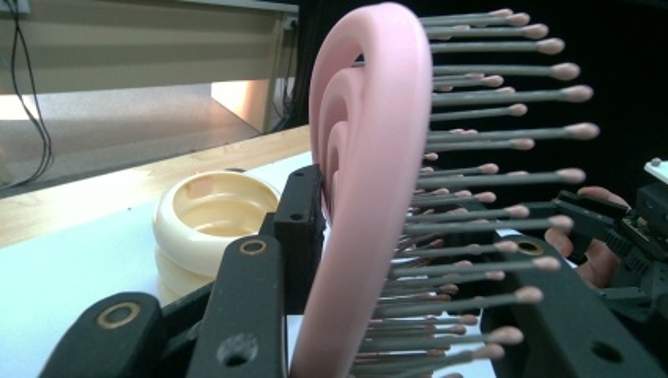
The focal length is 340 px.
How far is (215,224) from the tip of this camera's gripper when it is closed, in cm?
22.1

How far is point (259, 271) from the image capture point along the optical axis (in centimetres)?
6.7

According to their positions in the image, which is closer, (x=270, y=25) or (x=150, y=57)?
(x=150, y=57)

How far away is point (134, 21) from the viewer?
1.279 m

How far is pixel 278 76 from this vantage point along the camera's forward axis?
182.4cm

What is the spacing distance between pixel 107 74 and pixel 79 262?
4.238 ft

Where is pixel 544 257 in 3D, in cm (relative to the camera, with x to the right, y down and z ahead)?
(4.3, 1.4, 7.0)

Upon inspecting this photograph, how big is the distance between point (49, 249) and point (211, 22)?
1438 millimetres

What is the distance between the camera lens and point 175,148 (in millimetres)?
1671

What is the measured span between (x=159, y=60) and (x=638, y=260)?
63.22 inches

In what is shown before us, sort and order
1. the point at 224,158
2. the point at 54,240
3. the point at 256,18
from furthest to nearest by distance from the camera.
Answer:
the point at 256,18 > the point at 224,158 > the point at 54,240

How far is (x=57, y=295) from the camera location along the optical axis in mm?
274

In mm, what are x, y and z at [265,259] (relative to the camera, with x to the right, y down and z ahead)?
(-14, 15, 71)

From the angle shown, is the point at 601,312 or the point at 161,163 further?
the point at 161,163

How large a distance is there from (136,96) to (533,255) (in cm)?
235.4

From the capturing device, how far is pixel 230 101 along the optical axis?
6.831ft

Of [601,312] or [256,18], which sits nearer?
[601,312]

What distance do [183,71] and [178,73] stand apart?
0.022 m

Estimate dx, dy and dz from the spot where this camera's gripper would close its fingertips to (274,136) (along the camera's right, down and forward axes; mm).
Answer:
(-115, -102, 498)

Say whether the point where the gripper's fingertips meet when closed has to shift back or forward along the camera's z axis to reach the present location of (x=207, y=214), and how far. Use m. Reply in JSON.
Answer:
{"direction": "forward", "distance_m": 0.185}

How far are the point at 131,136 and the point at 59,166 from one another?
1.156ft

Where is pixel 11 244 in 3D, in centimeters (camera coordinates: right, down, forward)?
(-30.6, 5.3, 32.2)

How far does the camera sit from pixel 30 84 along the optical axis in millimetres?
1155

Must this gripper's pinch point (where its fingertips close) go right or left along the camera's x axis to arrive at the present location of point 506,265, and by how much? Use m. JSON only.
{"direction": "right", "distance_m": 0.025}

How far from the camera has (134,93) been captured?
204.3 cm

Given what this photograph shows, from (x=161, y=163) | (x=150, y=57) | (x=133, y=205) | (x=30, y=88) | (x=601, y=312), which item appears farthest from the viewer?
(x=150, y=57)

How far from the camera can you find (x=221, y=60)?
62.96 inches
